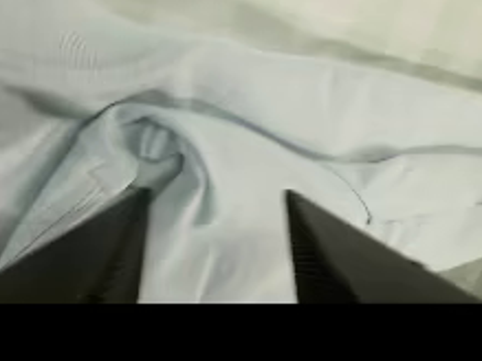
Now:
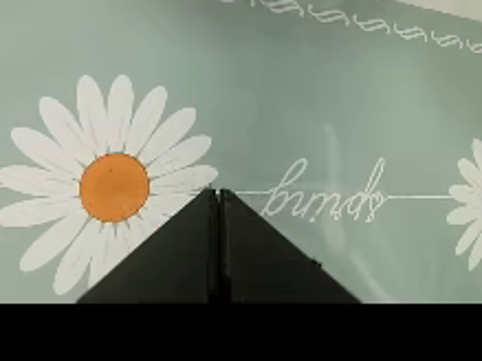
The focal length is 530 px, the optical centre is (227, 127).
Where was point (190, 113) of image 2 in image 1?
out of view
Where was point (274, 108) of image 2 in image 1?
out of view
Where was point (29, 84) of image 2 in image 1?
out of view
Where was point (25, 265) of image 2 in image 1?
out of view
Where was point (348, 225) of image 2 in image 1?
out of view
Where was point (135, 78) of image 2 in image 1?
out of view
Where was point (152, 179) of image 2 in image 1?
out of view
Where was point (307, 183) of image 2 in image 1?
out of view
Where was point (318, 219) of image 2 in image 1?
out of view
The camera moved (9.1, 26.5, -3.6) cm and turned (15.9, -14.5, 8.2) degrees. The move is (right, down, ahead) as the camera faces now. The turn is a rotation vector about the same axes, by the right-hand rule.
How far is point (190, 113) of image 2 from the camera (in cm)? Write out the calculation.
Match in image 1: out of view, so can't triangulate
Depth ≈ 29.9 cm
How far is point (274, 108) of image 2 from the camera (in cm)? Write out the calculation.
Match in image 1: out of view, so can't triangulate
Depth ≈ 32.3 cm
